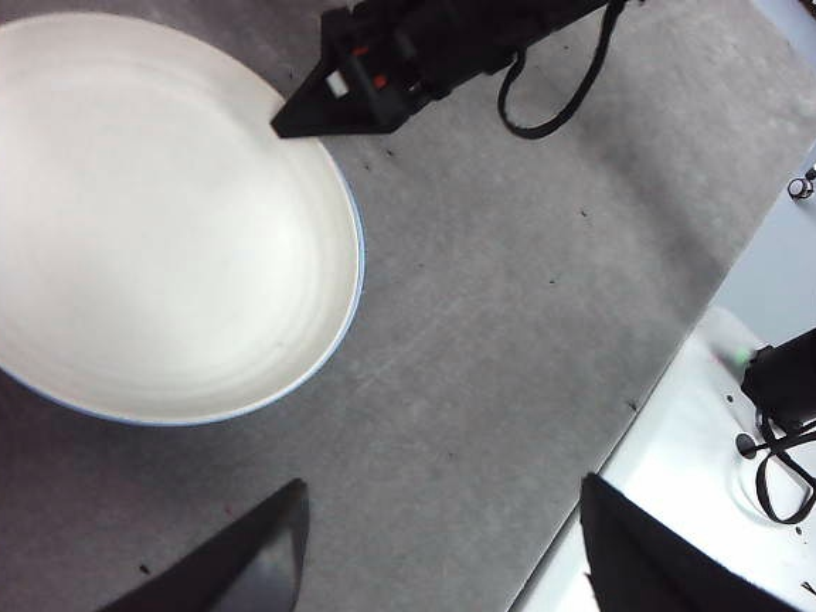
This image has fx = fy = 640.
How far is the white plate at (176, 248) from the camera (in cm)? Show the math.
Real size ≈ 19.0 cm
Opposite edges: (172, 30), (172, 422)
Apparent size = 422 - 30 = 392 px
Depth = focal length * real size / apparent size = 640 * 19.0 / 392 = 31.0 cm
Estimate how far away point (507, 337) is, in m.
0.436
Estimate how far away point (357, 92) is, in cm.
32.3
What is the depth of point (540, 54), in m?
0.581
